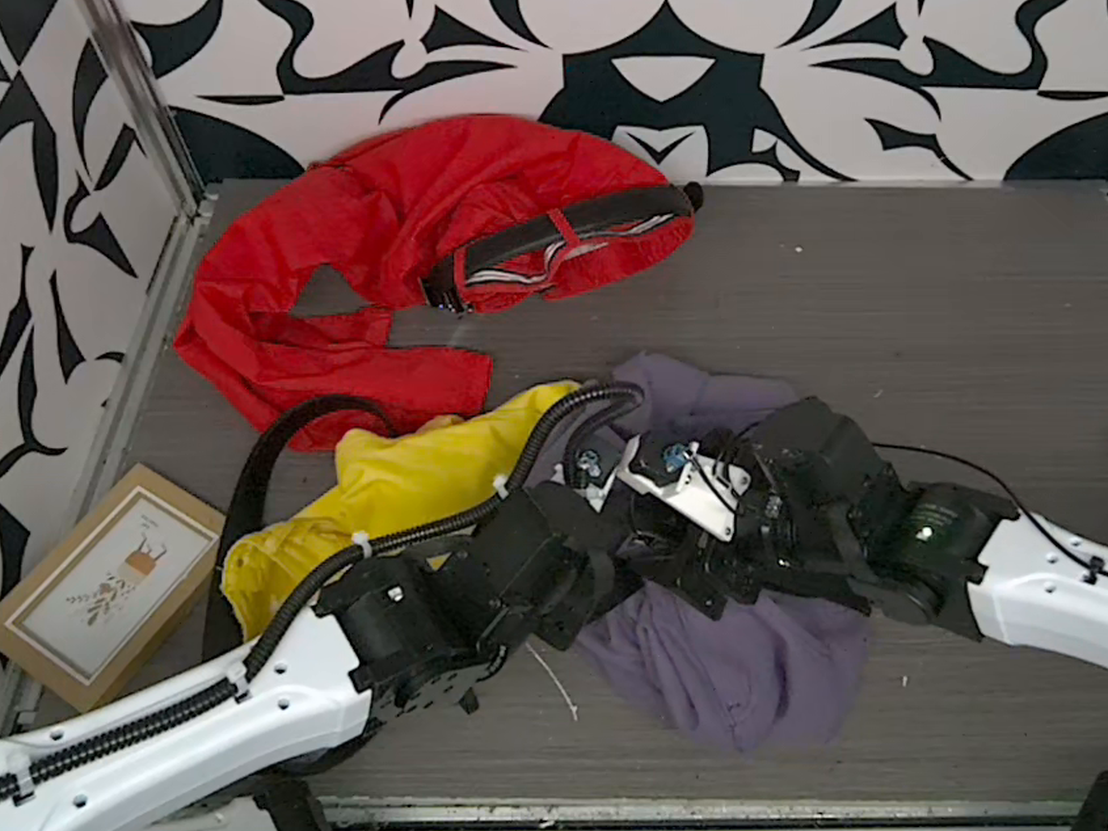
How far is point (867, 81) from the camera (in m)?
1.161
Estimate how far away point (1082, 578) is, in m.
0.530
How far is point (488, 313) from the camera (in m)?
1.093
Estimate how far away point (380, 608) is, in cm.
54.5
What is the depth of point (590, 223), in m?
1.016
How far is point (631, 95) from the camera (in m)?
1.162
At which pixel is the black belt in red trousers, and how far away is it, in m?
(445, 287), 1.037 m
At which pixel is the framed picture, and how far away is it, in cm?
(101, 594), 89.5 cm
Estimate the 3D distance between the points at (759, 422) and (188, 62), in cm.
82.7
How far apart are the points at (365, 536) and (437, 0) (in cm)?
66.6
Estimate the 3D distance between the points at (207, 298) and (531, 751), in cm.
51.9
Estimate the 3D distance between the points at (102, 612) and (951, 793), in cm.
74.2
